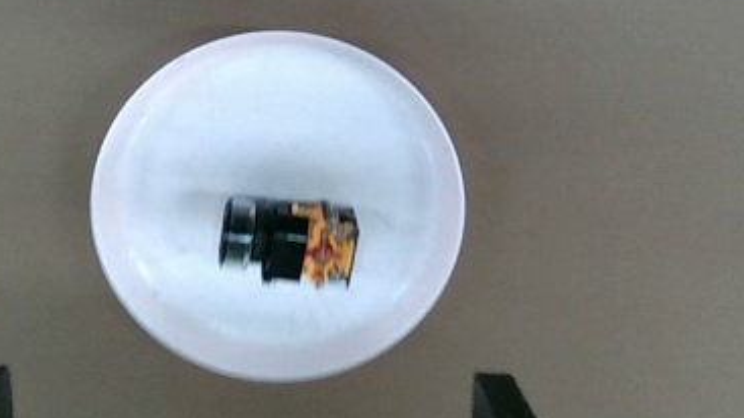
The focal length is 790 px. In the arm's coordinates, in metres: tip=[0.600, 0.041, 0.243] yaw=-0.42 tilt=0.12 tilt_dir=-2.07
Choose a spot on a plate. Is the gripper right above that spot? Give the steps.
Plate: pixel (278, 114)
Going straight down, the gripper lands at: (278, 117)
Gap right in the picture ≈ 0.001 m
Gap up in the picture ≈ 0.001 m
Picture right, in the arm's axes = (cos(yaw), sin(yaw)) = (cos(-0.42), sin(-0.42)) = (0.913, -0.408)
Picture up, in the arm's axes = (-sin(yaw), cos(yaw)) = (0.408, 0.913)
Move = gap right · picture right + gap up · picture up = 0.001 · (0.913, -0.408) + 0.001 · (0.408, 0.913) = (0.001, 0.001) m
Goal = tip + move = (0.600, 0.041) + (0.001, 0.001) = (0.601, 0.042) m
Length of the move = √(0.001² + 0.001²) = 0.001 m
Lined up (within 0.02 m)? 0.001 < 0.02, so yes
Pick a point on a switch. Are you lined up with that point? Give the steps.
Switch: pixel (292, 244)
Going straight down, the gripper lands at: (278, 117)
Gap right in the picture ≈ 0.007 m
Gap up in the picture ≈ -0.057 m
Picture right, in the arm's axes = (cos(yaw), sin(yaw)) = (cos(-0.42), sin(-0.42)) = (0.913, -0.408)
Picture up, in the arm's axes = (-sin(yaw), cos(yaw)) = (0.408, 0.913)
Move = gap right · picture right + gap up · picture up = 0.007 · (0.913, -0.408) + (-0.057) · (0.408, 0.913) = (-0.017, -0.055) m
Goal = tip + move = (0.600, 0.041) + (-0.017, -0.055) = (0.583, -0.014) m
Length of the move = √((-0.017)² + (-0.055)²) = 0.058 m
Lined up (within 0.02 m)? 0.058 ≥ 0.02, so no
